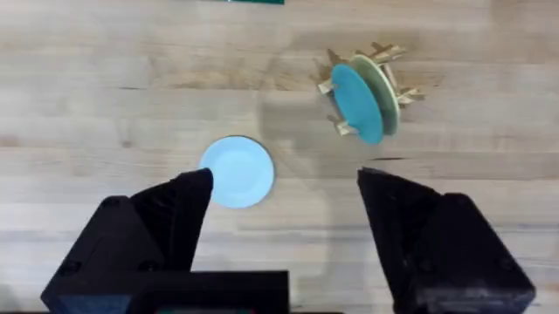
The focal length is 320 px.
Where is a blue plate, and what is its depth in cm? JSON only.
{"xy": [236, 157], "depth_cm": 48.8}
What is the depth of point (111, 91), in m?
0.469
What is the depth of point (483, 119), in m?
0.491
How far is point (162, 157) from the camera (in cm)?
49.2
